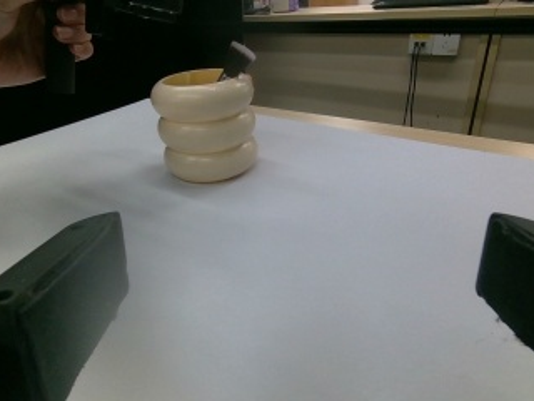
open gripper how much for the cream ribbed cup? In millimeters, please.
97
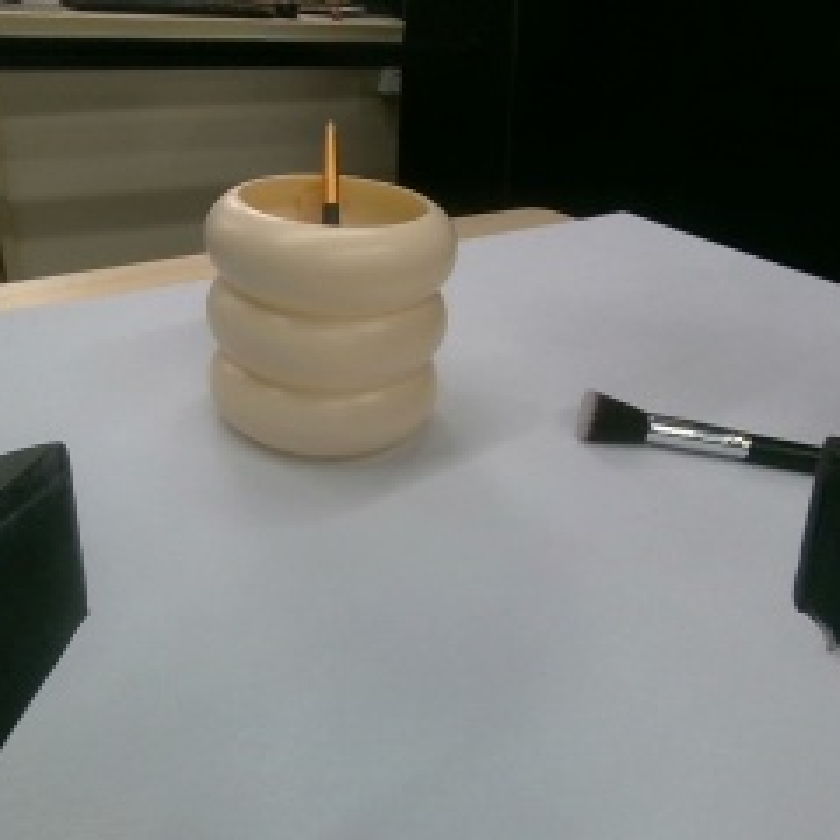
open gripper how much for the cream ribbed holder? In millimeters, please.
97
